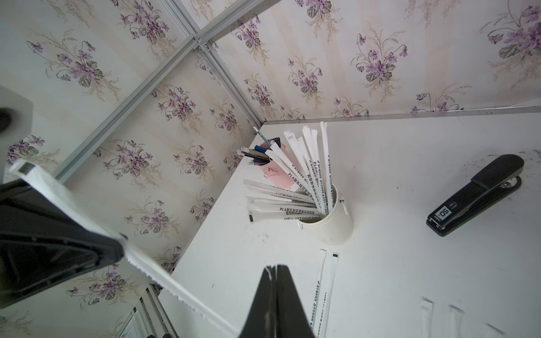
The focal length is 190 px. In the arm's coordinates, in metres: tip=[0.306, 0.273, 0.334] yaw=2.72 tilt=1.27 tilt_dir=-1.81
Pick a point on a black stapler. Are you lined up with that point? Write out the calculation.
Black stapler: at (474, 196)
Where the gripper would land if it went straight down: (379, 332)
Error right in the picture ~ 0.198 m
Error up in the picture ~ 0.146 m
Picture right, in the arm's axes = (cos(yaw), sin(yaw)) = (cos(2.72), sin(2.72)) = (-0.912, 0.409)
Picture up, in the arm's axes = (-sin(yaw), cos(yaw)) = (-0.409, -0.912)
Move = error right * picture right + error up * picture up = 0.198 * (-0.912, 0.409) + 0.146 * (-0.409, -0.912) = (-0.240, -0.052) m
Goal = tip + move = (0.306, 0.273) + (-0.240, -0.052) = (0.066, 0.221) m
Length of the move = sqrt((-0.240)**2 + (-0.052)**2) = 0.246 m
Lined up (within 0.02 m)? 0.246 >= 0.02, so no
